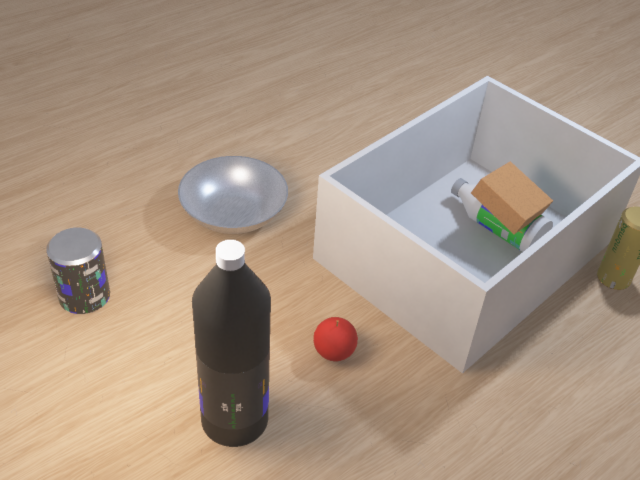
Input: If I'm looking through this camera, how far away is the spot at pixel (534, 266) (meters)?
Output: Close to 1.13 meters.
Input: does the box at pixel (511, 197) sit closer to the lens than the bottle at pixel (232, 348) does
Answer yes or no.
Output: No.
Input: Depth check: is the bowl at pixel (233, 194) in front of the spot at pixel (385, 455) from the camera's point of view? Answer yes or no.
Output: No.
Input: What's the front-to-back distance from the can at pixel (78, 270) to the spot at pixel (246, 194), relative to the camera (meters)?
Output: About 0.27 meters.
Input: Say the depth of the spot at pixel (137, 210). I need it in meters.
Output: It's about 1.35 meters away.
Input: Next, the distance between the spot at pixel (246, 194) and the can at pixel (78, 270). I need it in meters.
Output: I'd say 0.36 meters.
